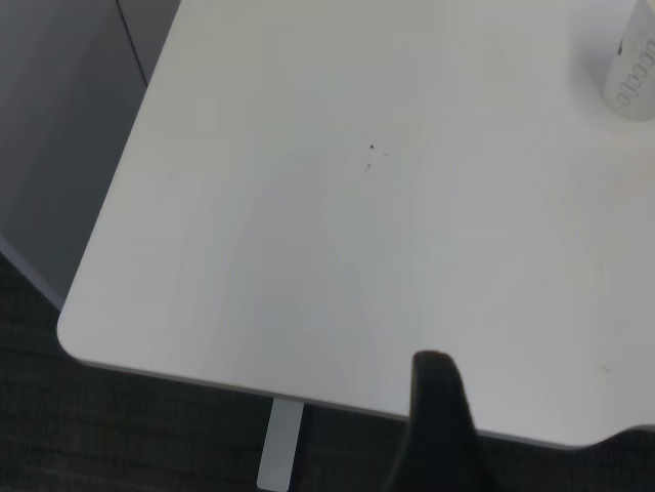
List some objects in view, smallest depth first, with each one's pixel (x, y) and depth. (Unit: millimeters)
1. white paper cup: [629, 87], 559 mm
2. gray cabinet: [73, 88], 939 mm

